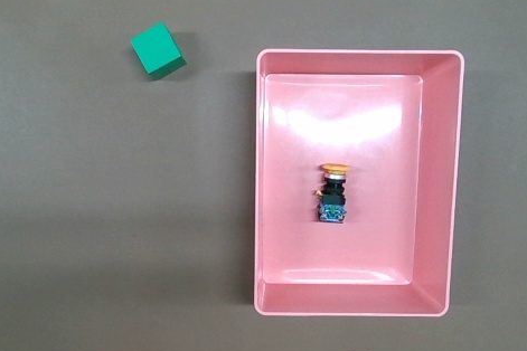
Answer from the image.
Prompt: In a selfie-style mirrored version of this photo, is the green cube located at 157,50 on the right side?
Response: yes

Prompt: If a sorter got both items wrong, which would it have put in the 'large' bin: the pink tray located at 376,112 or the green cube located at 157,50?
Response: the green cube

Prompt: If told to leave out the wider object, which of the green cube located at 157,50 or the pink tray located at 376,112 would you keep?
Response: the green cube

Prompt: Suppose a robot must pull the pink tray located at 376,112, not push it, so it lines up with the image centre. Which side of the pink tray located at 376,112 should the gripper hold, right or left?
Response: left

